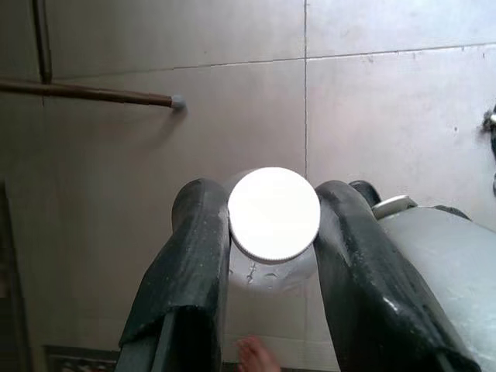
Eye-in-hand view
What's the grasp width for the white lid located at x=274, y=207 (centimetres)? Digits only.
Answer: 2.6
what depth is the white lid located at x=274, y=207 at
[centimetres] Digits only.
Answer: 9.0
